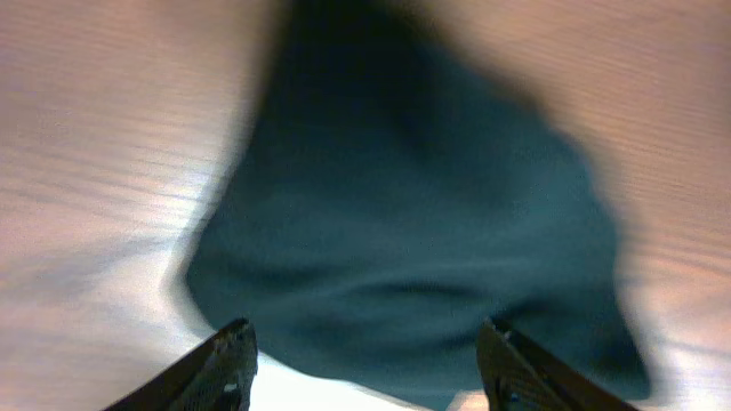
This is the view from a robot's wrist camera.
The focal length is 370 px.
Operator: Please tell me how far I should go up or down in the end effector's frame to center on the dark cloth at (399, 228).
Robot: Move 3.2 cm down.
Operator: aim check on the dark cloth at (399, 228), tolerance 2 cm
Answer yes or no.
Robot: no
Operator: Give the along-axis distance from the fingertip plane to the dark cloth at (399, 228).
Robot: Roughly 11.2 cm ahead of the tips.
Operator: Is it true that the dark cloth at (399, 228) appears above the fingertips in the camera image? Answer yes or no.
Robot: Yes.
